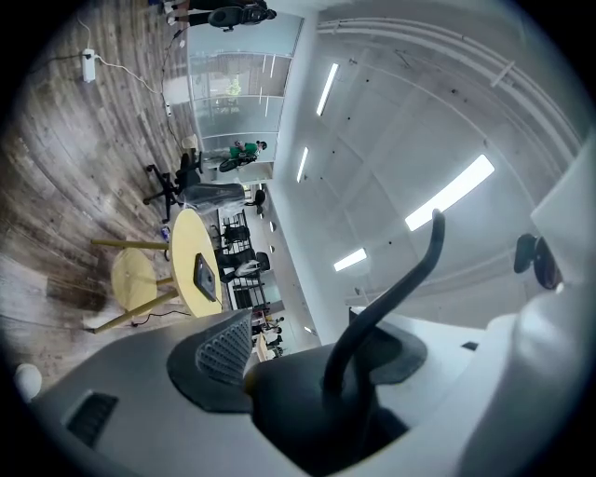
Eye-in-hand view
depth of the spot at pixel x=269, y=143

15.4 feet, roughly.

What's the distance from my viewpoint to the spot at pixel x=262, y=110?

I'd say 11.5 feet.

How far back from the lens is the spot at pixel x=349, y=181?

About 12.9 feet from the camera.

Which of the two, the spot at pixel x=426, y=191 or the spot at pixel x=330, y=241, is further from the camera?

The farther one is the spot at pixel x=330, y=241.

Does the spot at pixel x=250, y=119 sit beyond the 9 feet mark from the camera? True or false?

true

